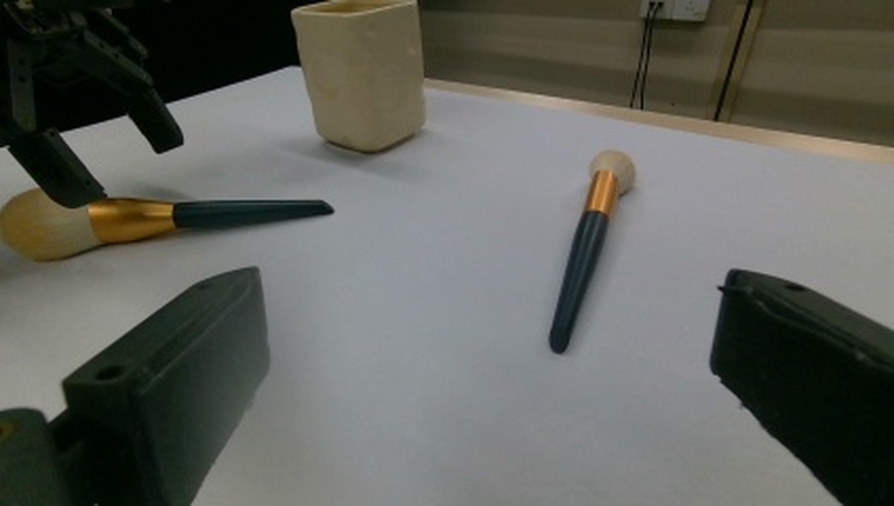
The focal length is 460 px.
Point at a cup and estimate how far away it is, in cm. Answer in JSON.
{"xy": [359, 34], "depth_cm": 33.0}
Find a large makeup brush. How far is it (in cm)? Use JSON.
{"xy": [51, 232], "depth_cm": 26.6}
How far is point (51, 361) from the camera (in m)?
0.211
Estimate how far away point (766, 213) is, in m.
0.281
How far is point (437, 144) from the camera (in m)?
0.400
